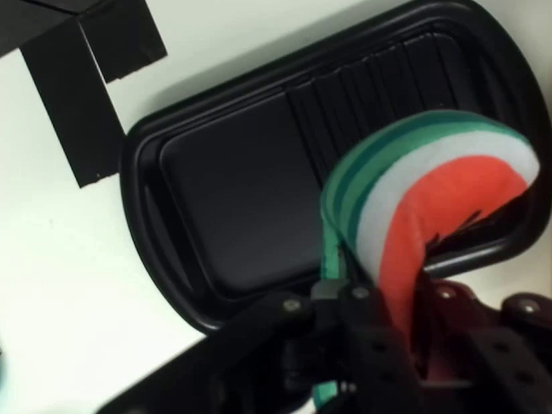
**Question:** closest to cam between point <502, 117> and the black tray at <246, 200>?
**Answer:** point <502, 117>

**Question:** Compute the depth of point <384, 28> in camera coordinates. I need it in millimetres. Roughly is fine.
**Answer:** 275

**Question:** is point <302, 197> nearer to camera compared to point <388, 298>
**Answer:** No

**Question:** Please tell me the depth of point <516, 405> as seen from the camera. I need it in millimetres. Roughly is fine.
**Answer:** 80

